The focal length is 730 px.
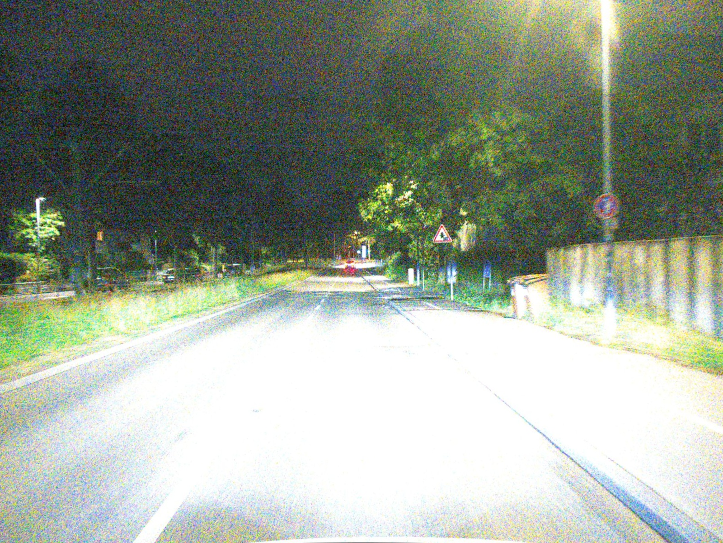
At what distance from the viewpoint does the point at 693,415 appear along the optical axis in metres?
6.92

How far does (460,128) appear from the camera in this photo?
2804 cm

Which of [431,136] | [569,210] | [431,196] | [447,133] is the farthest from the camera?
[431,136]

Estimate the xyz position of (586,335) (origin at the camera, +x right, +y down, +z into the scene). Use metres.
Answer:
(4.45, 1.22, 14.48)

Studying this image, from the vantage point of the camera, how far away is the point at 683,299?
38.6 ft

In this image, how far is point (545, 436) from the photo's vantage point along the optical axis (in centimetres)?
675

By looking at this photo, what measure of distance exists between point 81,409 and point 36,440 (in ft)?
4.50

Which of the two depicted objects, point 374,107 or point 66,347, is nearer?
point 66,347

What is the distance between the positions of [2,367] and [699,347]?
32.0 feet

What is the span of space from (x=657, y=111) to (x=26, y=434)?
22.1m

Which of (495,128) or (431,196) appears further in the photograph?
(431,196)

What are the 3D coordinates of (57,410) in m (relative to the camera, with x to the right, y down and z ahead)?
(-3.28, 1.43, 7.87)

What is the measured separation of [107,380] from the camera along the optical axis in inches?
396

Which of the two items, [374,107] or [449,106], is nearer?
[449,106]

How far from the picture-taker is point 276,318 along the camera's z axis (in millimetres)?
22739

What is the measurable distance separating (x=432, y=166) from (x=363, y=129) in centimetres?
2193

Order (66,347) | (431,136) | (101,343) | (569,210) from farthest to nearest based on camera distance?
(431,136), (569,210), (101,343), (66,347)

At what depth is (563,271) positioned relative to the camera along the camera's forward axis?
2018cm

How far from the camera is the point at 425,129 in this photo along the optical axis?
2469 cm

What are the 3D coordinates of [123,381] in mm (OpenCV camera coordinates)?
(-3237, 1425, 9918)

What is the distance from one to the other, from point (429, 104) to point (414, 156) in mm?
1820

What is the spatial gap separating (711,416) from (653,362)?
3686 mm

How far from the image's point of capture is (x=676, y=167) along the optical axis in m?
25.4
